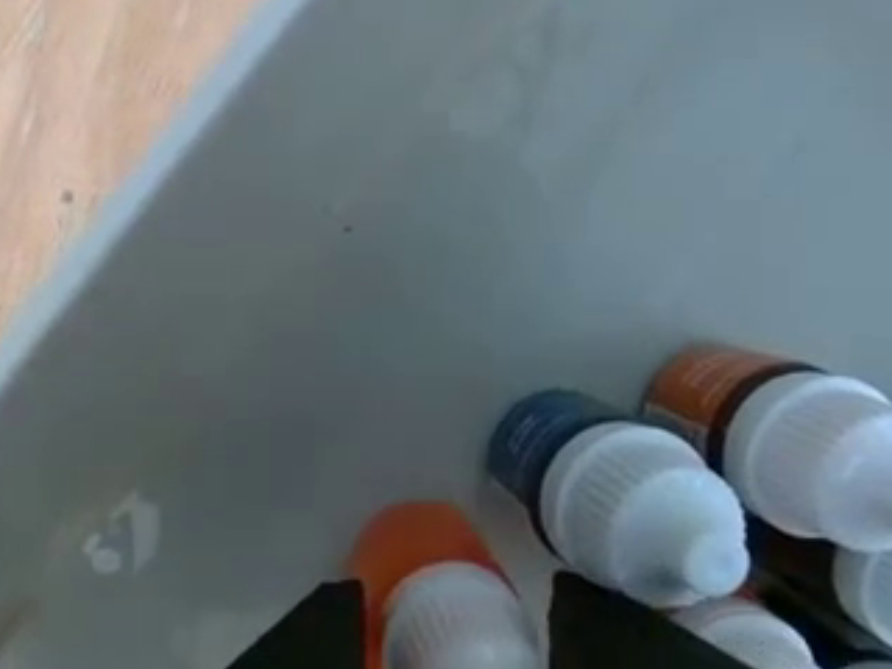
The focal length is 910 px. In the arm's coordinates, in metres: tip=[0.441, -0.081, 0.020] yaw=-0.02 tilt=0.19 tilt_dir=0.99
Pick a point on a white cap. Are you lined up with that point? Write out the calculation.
White cap: pixel (461, 653)
Where the gripper would land: (450, 598)
Gap right in the image ≈ -0.002 m
Gap up in the image ≈ 0.001 m
Image right, in the arm's axes = (cos(yaw), sin(yaw)) = (cos(-0.02), sin(-0.02)) = (1.000, -0.020)
Image up, in the arm's axes = (-sin(yaw), cos(yaw)) = (0.020, 1.000)
Move = gap right × image right + gap up × image up = -0.002 × (1.000, -0.020) + 0.001 × (0.020, 1.000) = (-0.002, 0.001) m
Target = tip + move = (0.441, -0.081) + (-0.002, 0.001) = (0.439, -0.080) m
Length of the move = √((-0.002)² + 0.001²) = 0.002 m
Lined up (within 0.02 m)? 0.002 < 0.02, so yes
